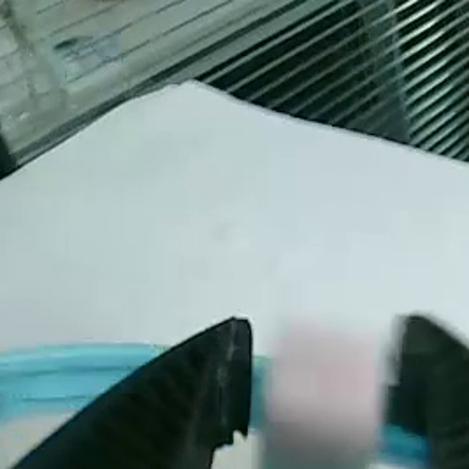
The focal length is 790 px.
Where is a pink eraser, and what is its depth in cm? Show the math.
Location: (327, 378)
Endpoints: (266, 426), (378, 438)
Size in pixels = √((378 - 266)² + (438 - 426)²) = 113 px
True size ≈ 1.9 cm
Distance from the camera = focal length × true size / size in pixels = 790 × 1.9 / 113 = 13.3 cm
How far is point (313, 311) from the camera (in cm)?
42.1
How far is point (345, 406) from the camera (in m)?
0.12
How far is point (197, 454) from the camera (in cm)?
10.9
